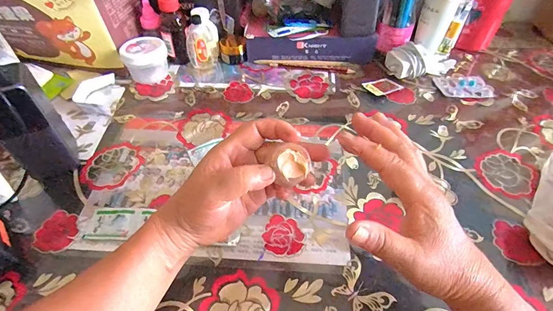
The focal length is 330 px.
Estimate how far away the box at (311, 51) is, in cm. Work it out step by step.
Edge pixels: (246, 52), (375, 49)
True span ≈ 21.9 cm
Apparent span = √((375 − 246)² + (52 − 49)²) = 129 px
Distance = focal length × true span ÷ apparent span = 330 × 21.9 ÷ 129 = 56.0 cm
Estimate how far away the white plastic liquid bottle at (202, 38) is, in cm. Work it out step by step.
Edge pixels: (199, 7), (204, 69)
True span ≈ 10.3 cm
Apparent span = √((204 − 199)² + (69 − 7)²) = 62 px
Distance = focal length × true span ÷ apparent span = 330 × 10.3 ÷ 62 = 54.8 cm
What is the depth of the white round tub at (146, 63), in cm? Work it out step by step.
Edge pixels: (119, 55), (167, 55)
True span ≈ 7.8 cm
Apparent span = 167 − 119 = 48 px
Distance = focal length × true span ÷ apparent span = 330 × 7.8 ÷ 48 = 53.6 cm
